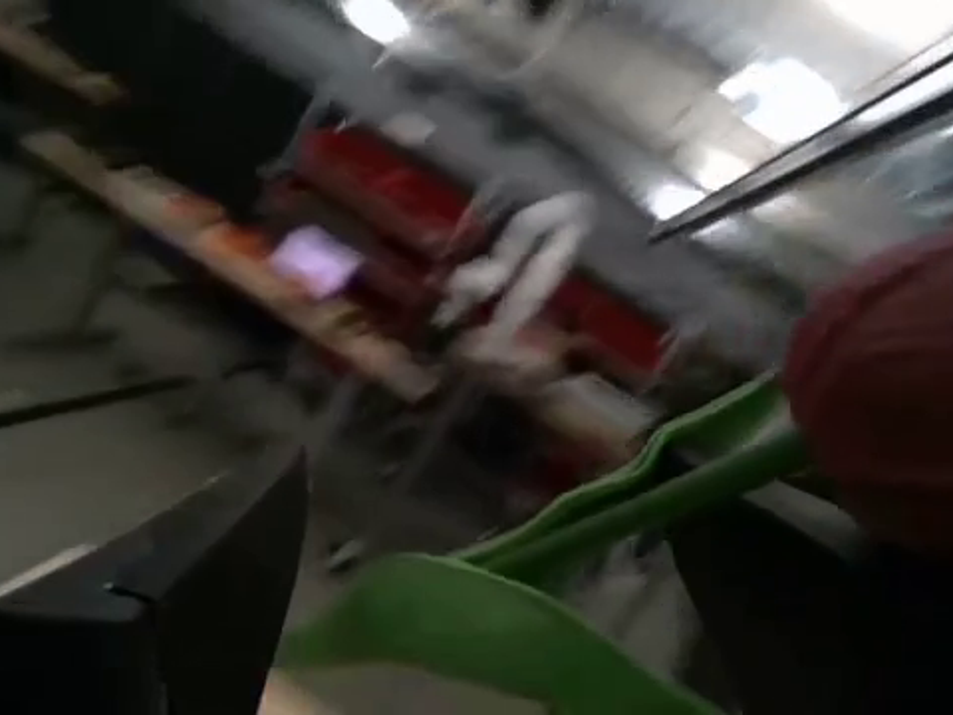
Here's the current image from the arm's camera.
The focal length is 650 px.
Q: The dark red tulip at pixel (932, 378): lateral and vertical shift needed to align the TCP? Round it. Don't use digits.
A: Right four centimetres, up three centimetres
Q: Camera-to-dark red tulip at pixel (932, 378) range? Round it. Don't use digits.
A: Six centimetres
